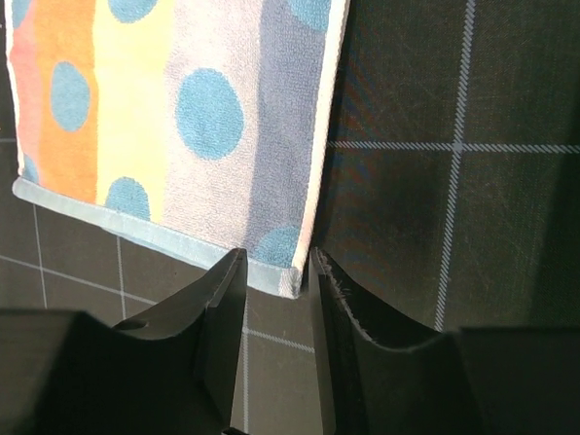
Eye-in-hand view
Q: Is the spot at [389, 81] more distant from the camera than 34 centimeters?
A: No
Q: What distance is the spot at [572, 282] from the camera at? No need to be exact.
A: 14 centimeters
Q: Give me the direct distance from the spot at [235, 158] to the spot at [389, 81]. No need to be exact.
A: 9 centimeters
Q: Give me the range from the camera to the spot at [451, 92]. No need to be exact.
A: 15 centimeters
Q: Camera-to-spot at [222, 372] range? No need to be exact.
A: 9 centimeters
